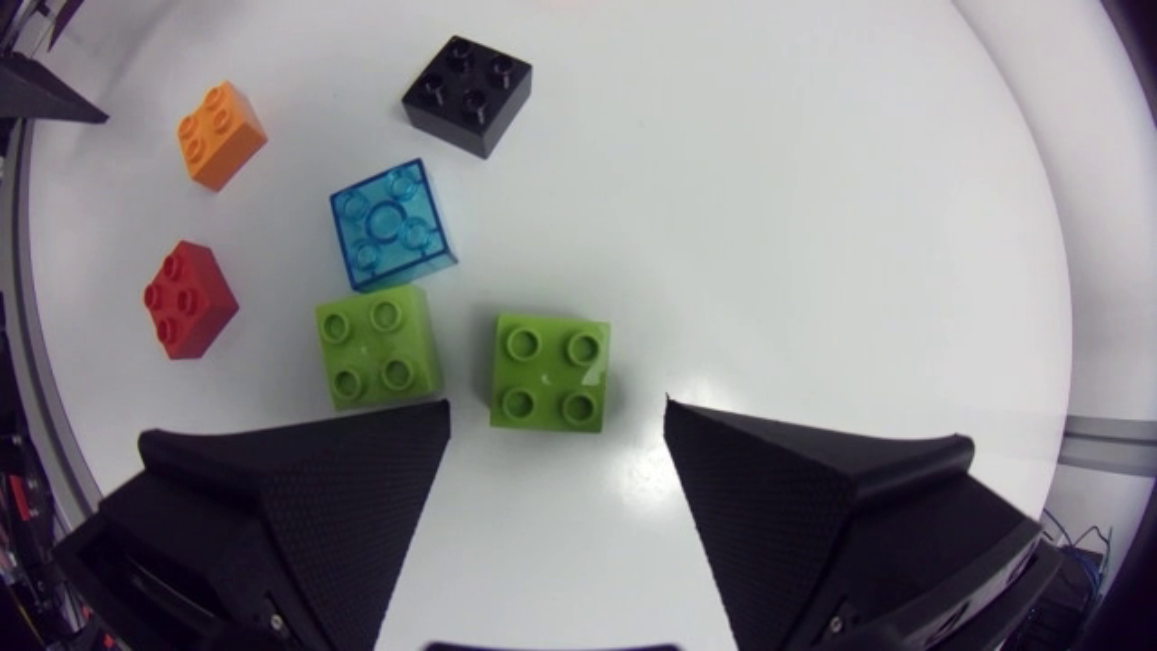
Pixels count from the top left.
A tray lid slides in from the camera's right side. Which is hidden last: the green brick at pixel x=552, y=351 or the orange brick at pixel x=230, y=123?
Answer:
The orange brick
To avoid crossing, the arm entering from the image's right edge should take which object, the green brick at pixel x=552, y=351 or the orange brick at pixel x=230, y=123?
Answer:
The green brick
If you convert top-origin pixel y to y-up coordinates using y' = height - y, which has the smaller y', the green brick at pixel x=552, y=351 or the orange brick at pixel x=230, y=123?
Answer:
The green brick
